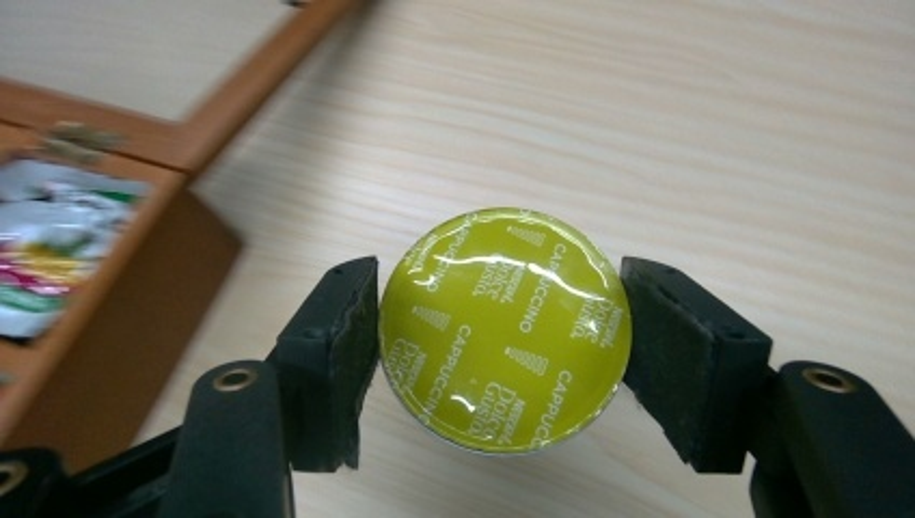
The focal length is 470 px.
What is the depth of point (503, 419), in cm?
8.5
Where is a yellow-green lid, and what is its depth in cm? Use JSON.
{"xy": [506, 329], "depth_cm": 8.9}
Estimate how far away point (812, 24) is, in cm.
23.7
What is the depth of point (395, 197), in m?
0.205
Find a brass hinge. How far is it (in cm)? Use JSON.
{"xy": [74, 143], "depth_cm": 15.7}
